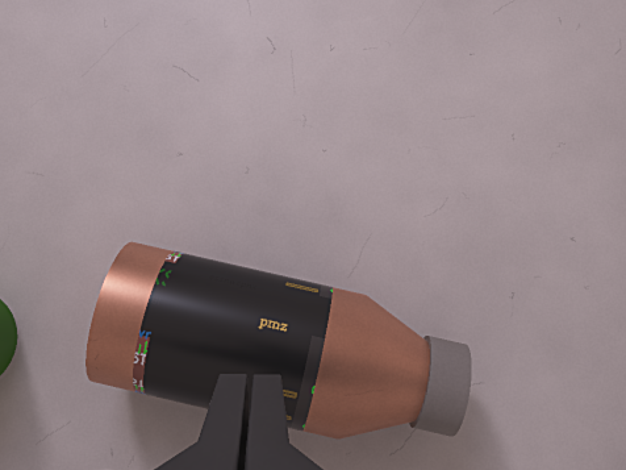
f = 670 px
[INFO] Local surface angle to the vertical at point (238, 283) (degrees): 40
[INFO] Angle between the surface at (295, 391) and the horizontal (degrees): 24
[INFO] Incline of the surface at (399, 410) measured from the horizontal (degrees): 41
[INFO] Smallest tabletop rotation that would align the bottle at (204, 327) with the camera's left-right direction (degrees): 12
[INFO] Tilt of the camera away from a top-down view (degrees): 5
